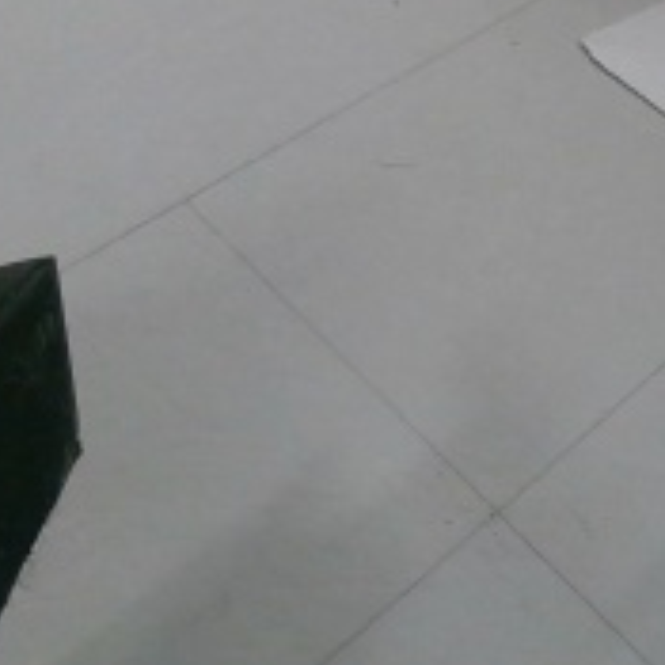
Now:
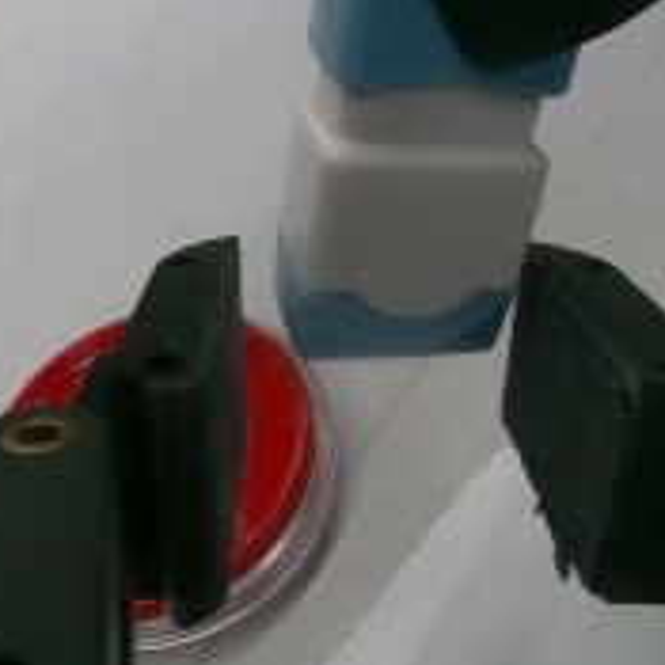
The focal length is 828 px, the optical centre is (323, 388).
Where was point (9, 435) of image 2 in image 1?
on the gripper
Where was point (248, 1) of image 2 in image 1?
out of view
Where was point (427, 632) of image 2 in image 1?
out of view
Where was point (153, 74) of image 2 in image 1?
out of view
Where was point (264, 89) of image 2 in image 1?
out of view
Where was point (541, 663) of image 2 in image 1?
out of view
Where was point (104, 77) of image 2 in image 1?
out of view
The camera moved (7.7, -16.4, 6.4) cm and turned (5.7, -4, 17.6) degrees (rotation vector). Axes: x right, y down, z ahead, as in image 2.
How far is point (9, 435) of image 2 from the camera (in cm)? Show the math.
In image 1: it moves with the camera, so can't triangulate
Depth by eye ≈ 7.8 cm
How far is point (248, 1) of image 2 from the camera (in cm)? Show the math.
In image 1: out of view, so can't triangulate
Depth by eye ≈ 30.0 cm
